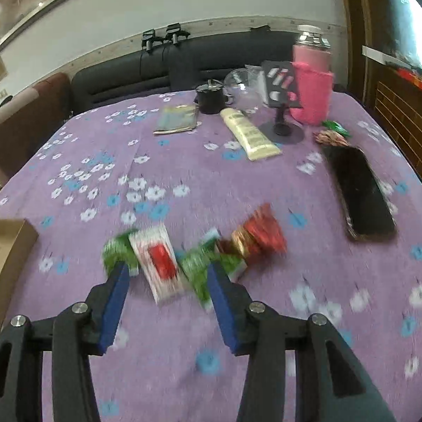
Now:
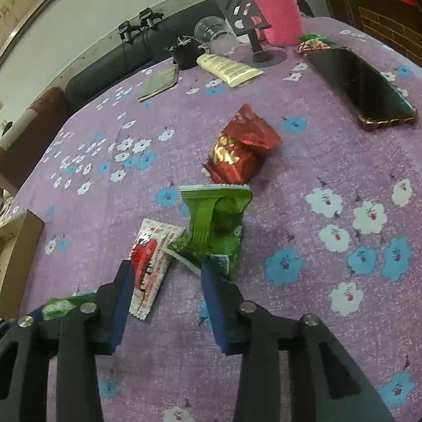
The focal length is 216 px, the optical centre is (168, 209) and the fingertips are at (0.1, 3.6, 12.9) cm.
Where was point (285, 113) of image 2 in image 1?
[292, 206]
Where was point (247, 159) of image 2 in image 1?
[254, 252]
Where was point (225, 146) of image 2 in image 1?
[241, 239]
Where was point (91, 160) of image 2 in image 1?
[98, 186]
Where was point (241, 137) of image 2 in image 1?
[257, 236]
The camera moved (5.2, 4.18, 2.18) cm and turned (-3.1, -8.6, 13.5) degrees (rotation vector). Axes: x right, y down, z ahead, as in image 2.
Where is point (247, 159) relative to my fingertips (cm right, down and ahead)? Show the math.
In image 1: (254, 252)
Lens distortion: too large to triangulate
Depth ≈ 14.2 cm
Right of the camera ≈ 5.5 cm
Down from the camera ≈ -3.5 cm
From the fingertips = (right, down, depth) − fingertips = (5.5, -3.5, 14.2) − (0.1, 3.6, 12.9) = (5.4, -7.1, 1.3) cm
Would the fingertips close on that exact spot? no
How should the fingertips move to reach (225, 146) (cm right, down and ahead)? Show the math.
In image 1: (241, 239)
Lens distortion: small
Corrected for the turn = (241, 239) rotated by (3.1, 8.6, -13.5) degrees = (283, 206)
Disparity in y = 206 − 146 = 60 px
Pixels from centre = 206 − 209 = -3 px
Depth = (focal length × move down − pixels from centre × move ahead) / disparity = (216 × 4.18 − (-3) × 2.18) / 60 = (902.88 − (-6.54)) / 60 = 909.42 / 60 = 15.2 cm
Right of the camera ≈ 4.3 cm
Down from the camera ≈ -4.7 cm
From the fingertips = (right, down, depth) − fingertips = (4.3, -4.7, 15.2) − (0.1, 3.6, 12.9) = (4.2, -8.3, 2.3) cm
Would the fingertips close on that exact spot? no
